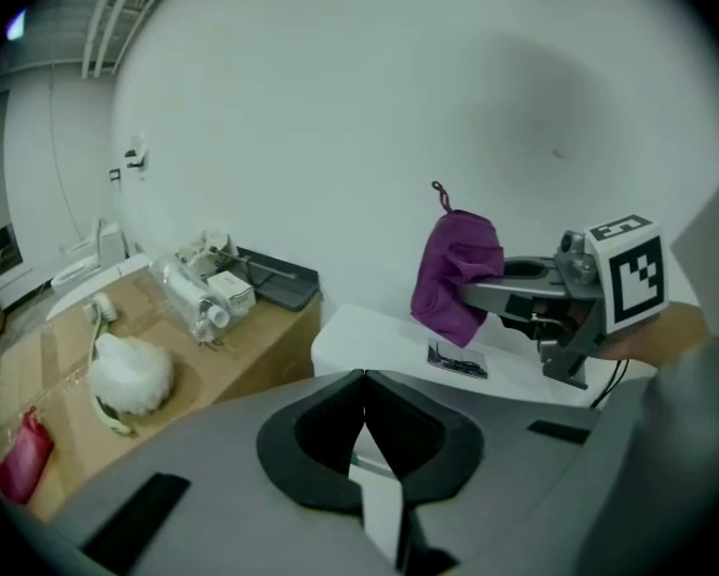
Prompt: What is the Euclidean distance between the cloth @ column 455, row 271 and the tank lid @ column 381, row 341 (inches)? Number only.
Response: 5.8

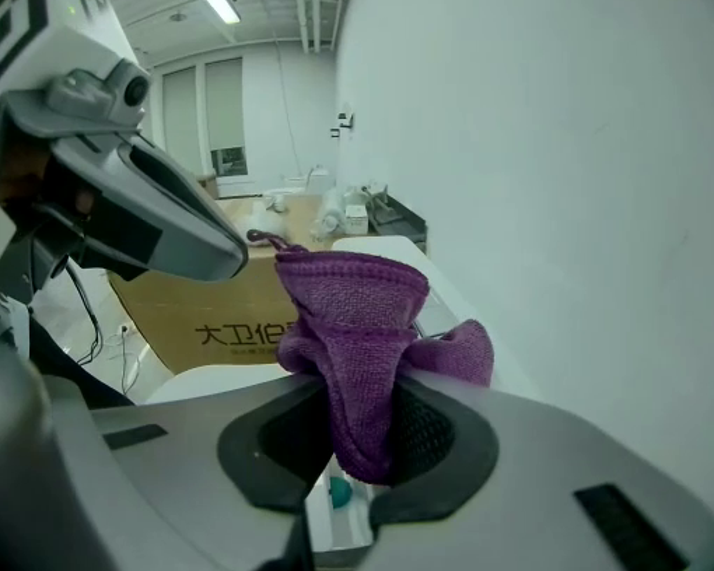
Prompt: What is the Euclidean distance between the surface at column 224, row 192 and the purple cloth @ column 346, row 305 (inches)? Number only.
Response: 166.4

